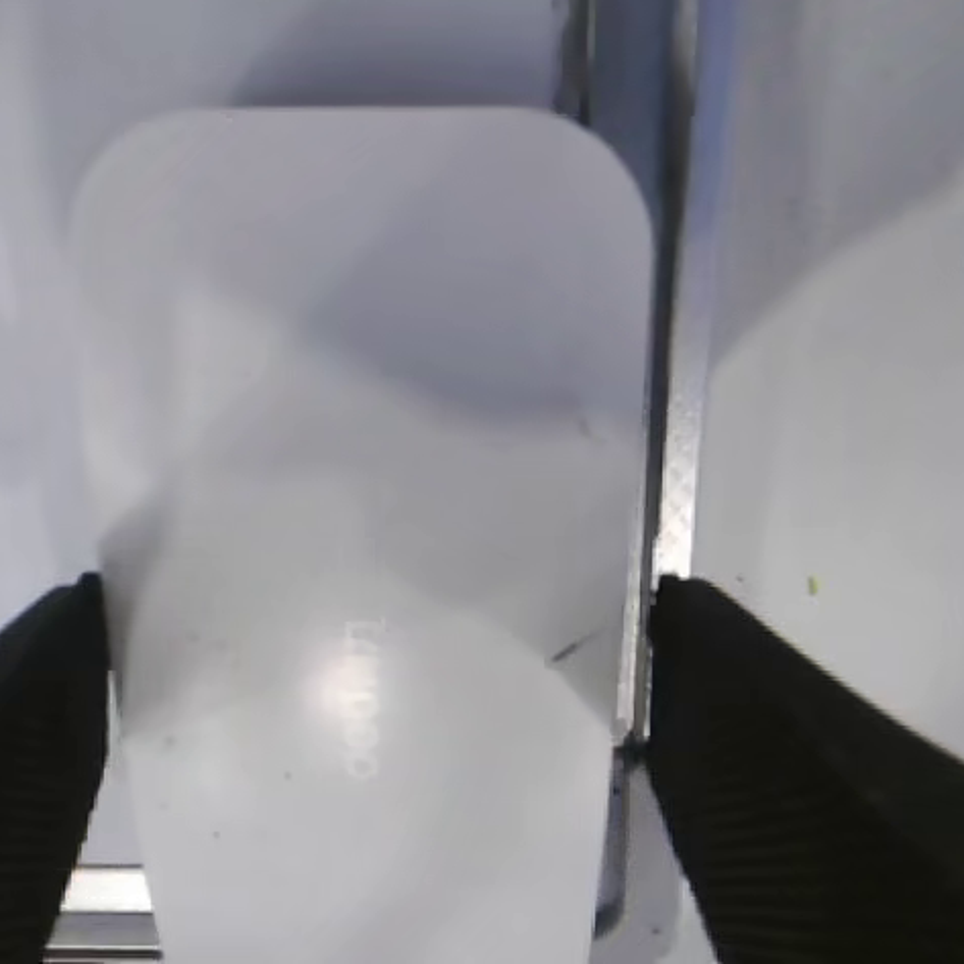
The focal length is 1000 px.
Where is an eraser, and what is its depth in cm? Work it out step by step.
Pixel: (363, 477)
Endpoints: (102, 536), (626, 536)
Size in the image = 626 - 102 = 524 px
Physical size ≈ 6.1 cm
Depth = focal length * physical size / size in the image = 1000 * 6.1 / 524 = 11.6 cm
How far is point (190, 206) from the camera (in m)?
0.107
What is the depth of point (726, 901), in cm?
10.0
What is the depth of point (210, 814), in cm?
13.1
